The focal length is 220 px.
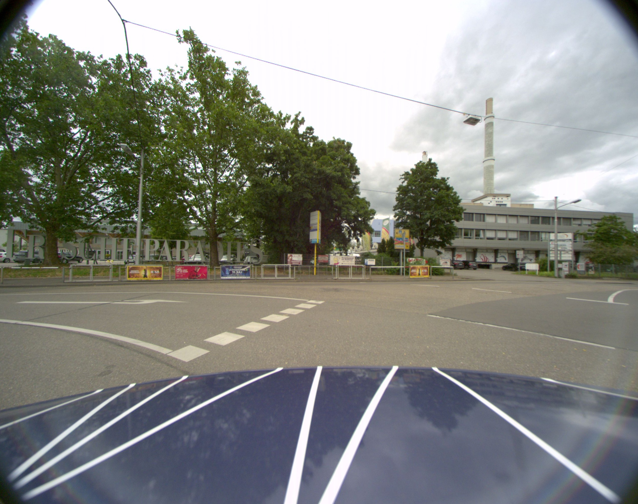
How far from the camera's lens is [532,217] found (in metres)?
45.7

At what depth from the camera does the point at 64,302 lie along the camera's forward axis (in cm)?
764

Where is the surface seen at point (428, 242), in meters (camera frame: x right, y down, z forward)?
(11.25, -1.22, 23.35)

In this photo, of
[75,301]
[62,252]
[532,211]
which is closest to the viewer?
[75,301]

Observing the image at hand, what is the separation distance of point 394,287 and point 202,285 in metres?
11.1

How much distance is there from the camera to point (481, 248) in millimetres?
46589

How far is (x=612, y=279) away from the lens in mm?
27358

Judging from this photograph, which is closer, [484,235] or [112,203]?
[112,203]

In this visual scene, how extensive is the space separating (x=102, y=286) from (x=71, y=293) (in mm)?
3042

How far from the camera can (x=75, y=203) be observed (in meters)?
17.1

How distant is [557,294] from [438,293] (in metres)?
6.22

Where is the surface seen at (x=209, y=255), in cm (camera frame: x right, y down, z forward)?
(-1160, 14, 2337)

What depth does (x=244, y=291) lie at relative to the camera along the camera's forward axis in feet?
33.7

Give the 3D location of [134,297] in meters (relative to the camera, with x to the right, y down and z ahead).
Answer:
(-7.06, 1.63, 8.53)

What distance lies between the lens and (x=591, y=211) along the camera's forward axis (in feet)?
154

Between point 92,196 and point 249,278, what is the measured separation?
46.8 ft

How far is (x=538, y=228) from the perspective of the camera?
149 ft

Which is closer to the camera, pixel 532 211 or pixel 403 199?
pixel 403 199

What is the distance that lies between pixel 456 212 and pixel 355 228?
961cm

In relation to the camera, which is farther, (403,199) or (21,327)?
(403,199)

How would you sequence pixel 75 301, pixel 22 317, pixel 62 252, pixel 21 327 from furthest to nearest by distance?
1. pixel 62 252
2. pixel 75 301
3. pixel 22 317
4. pixel 21 327

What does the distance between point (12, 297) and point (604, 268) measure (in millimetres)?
57519

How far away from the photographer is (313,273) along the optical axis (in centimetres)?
1833
